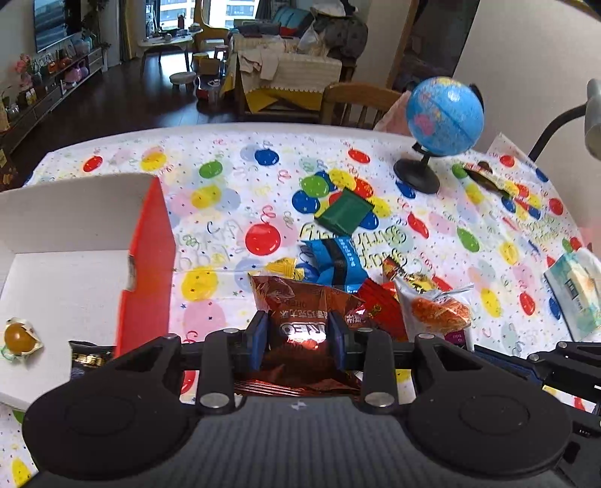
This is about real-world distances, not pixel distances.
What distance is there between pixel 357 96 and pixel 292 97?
1188 mm

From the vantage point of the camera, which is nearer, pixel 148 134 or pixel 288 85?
pixel 148 134

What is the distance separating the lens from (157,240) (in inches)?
9.22

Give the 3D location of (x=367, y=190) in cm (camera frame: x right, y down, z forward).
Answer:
(11.2, -9.6, 43.7)

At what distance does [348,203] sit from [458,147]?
20.8 cm

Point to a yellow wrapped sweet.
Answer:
(17,336)

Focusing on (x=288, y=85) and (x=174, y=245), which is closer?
(x=174, y=245)

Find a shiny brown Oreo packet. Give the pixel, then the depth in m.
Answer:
(301, 300), 0.155 m

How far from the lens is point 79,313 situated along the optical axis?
0.235 meters

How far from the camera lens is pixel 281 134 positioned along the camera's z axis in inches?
19.94

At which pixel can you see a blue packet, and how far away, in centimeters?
(334, 263), 29.0 centimeters

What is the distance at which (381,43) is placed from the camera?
1.583 m

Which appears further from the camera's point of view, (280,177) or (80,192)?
(280,177)

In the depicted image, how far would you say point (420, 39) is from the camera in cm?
340.7

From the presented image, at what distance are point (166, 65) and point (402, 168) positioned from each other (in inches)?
147.74

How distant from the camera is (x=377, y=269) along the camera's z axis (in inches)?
13.39

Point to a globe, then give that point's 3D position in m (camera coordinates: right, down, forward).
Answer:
[439, 124], at (0.212, -0.189, 0.353)

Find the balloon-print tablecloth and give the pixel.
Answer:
(232, 179)

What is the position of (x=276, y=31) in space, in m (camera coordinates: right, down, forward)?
(-0.196, -2.058, 2.060)

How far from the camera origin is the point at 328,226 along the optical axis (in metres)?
0.367

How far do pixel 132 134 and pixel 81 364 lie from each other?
1.477 feet

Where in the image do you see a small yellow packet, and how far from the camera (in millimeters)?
[281,268], 273 millimeters

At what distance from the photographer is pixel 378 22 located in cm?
144.0
